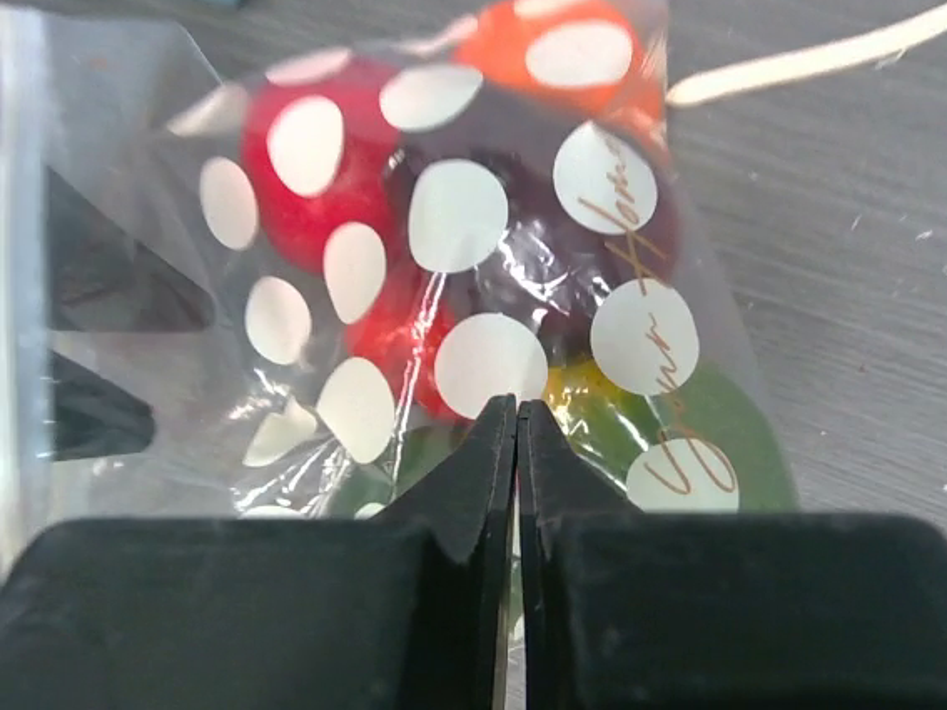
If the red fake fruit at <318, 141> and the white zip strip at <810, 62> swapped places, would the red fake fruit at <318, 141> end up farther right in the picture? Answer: yes
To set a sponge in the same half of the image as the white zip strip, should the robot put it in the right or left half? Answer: right
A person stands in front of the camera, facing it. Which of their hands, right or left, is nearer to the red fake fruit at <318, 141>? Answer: right
